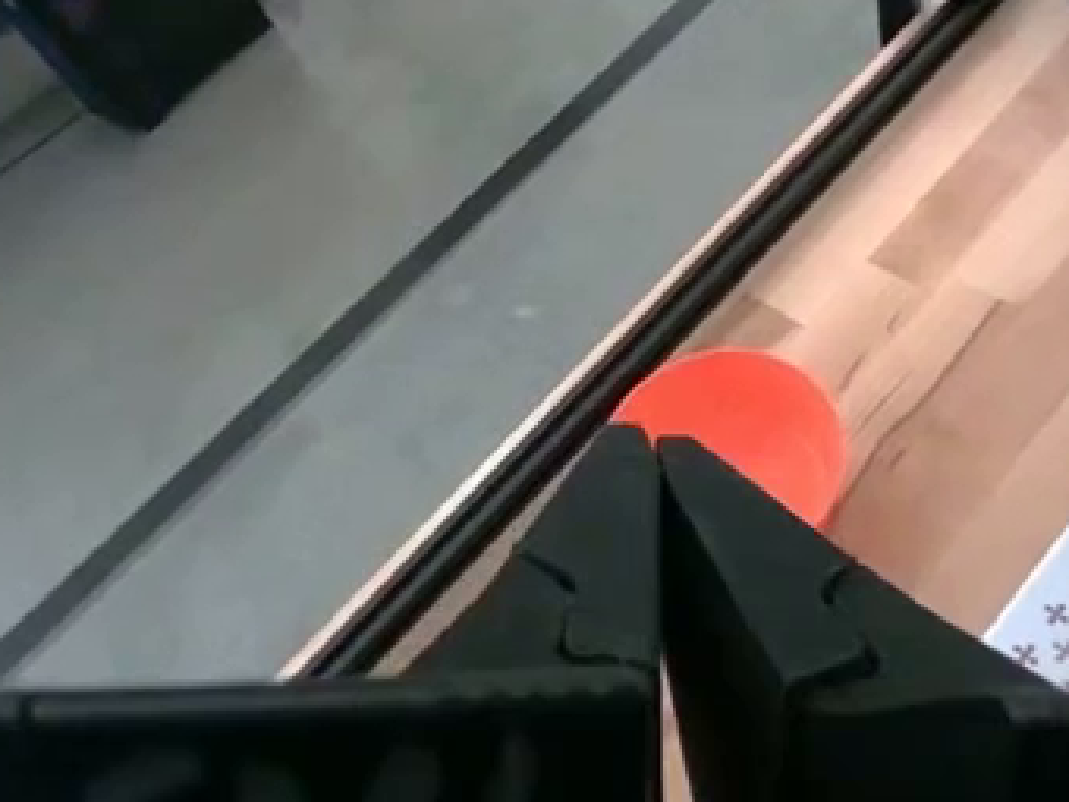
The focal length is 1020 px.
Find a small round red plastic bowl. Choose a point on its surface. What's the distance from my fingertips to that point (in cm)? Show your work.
Where the fingertips would meet: pixel (666, 477), depth ≈ 11.0 cm
Small round red plastic bowl: pixel (727, 397), depth ≈ 51.4 cm
Ahead = object depth - fingertip depth = 51.4 - 11.0 = 40.4 cm
Right of the fingertips ≈ 6.9 cm
Down from the fingertips ≈ 3.0 cm
Straight-line distance = sqrt(ahead^2 + right^2 + down^2) = sqrt(40.4^2 + 6.9^2 + 3.0^2) = 41.1 cm
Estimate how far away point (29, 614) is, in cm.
175.5
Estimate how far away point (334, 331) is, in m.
1.93
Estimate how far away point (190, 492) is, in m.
1.80
